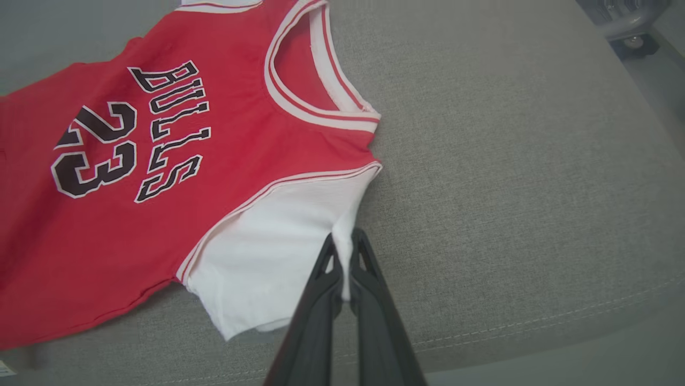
<question>Depth of the surface at (479, 58) from the viewer?
(A) 144 millimeters (B) 232 millimeters</question>
<answer>(B) 232 millimeters</answer>
<question>Compute the depth of the surface at (606, 73) in camera coordinates.
(A) 393 millimeters (B) 1265 millimeters (C) 219 millimeters (D) 705 millimeters</question>
<answer>(C) 219 millimeters</answer>
<question>The surface at (464, 253) closer than 110 millimeters to the lens?
(A) No (B) Yes</question>
<answer>(A) No</answer>
